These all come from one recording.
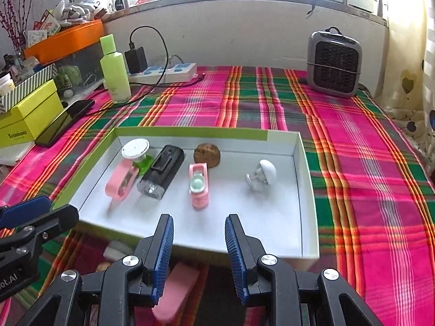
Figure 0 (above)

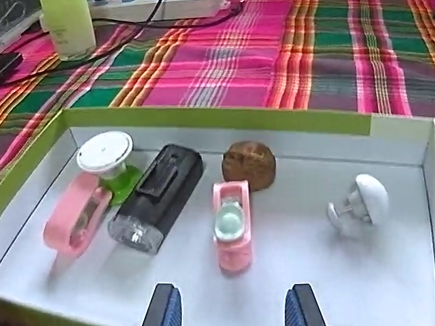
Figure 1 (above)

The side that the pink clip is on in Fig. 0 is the left.
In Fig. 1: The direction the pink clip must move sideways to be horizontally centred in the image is right.
